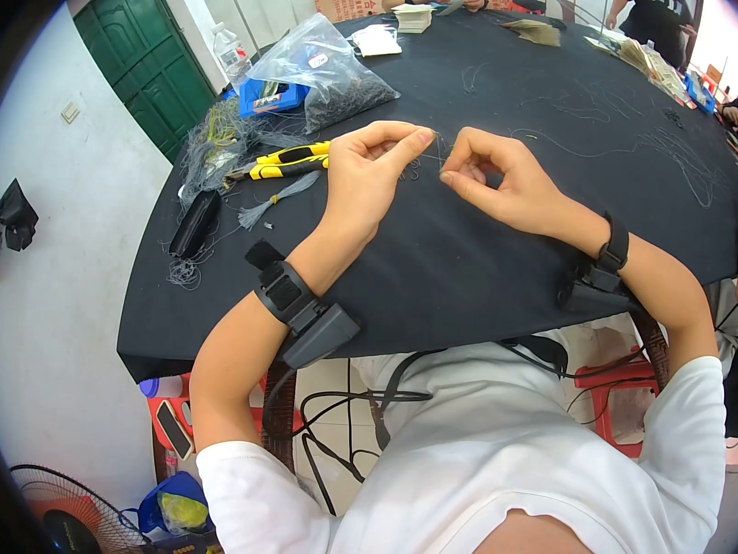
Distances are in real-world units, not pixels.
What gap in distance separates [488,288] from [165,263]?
44.2cm

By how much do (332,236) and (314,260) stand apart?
0.075 feet

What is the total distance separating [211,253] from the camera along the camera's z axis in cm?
33.5

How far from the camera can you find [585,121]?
1.002 ft

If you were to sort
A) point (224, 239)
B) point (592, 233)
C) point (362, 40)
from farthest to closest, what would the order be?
point (362, 40)
point (224, 239)
point (592, 233)

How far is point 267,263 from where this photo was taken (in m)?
0.21

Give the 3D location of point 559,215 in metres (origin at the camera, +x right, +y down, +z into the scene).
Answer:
(0.147, -0.049, 0.179)

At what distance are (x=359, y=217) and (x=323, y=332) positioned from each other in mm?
94

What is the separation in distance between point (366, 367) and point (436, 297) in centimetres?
30.8

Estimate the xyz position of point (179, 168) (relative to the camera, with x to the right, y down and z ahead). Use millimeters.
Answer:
(-400, -223, 457)

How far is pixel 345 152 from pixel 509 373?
0.32 meters

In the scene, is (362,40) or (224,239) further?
(362,40)

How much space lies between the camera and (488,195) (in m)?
0.19

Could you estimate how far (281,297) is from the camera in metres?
0.20

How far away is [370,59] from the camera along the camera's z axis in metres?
0.50

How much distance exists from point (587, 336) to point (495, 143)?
104.2cm

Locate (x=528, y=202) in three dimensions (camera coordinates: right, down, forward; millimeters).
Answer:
(117, -56, 180)

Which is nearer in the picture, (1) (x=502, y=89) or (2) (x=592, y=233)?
(2) (x=592, y=233)

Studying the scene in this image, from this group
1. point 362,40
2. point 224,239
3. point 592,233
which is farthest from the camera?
point 362,40

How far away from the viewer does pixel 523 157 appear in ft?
0.55

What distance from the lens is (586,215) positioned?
0.577ft

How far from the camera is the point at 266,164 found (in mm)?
361
